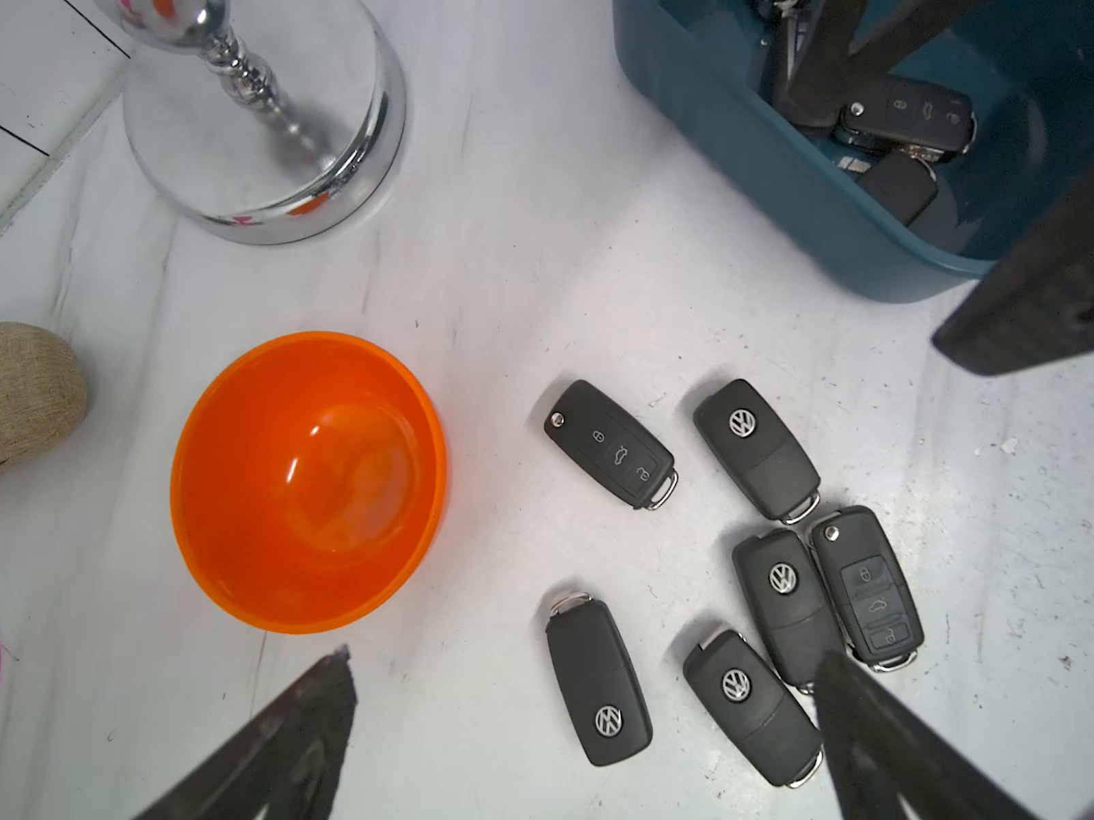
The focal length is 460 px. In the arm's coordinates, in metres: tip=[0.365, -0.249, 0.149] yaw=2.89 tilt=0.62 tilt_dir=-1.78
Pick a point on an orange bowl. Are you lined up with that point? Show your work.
Orange bowl: pixel (308, 485)
Spot straight below the gripper: (578, 563)
Error right in the image ≈ -0.127 m
Error up in the image ≈ 0.036 m
Image right, in the arm's axes = (cos(yaw), sin(yaw)) = (cos(2.89), sin(2.89)) = (-0.969, 0.249)
Image up, in the arm's axes = (-sin(yaw), cos(yaw)) = (-0.249, -0.969)
Move = error right × image right + error up × image up = -0.127 × (-0.969, 0.249) + 0.036 × (-0.249, -0.969) = (0.114, -0.067) m
Target = tip + move = (0.365, -0.249) + (0.114, -0.067) = (0.479, -0.316) m
Distance to move = √(0.114² + (-0.067)²) = 0.132 m
Lined up (within 0.02 m)? 0.132 ≥ 0.02, so no
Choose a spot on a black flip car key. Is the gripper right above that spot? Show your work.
Black flip car key: pixel (855, 553)
Spot straight below the gripper: (578, 563)
Error right in the image ≈ 0.124 m
Error up in the image ≈ 0.006 m
Image right, in the arm's axes = (cos(yaw), sin(yaw)) = (cos(2.89), sin(2.89)) = (-0.969, 0.249)
Image up, in the arm's axes = (-sin(yaw), cos(yaw)) = (-0.249, -0.969)
Move = error right × image right + error up × image up = 0.124 × (-0.969, 0.249) + 0.006 × (-0.249, -0.969) = (-0.122, 0.025) m
Target = tip + move = (0.365, -0.249) + (-0.122, 0.025) = (0.243, -0.224) m
Distance to move = √((-0.122)² + 0.025²) = 0.125 m
Lined up (within 0.02 m)? 0.125 ≥ 0.02, so no
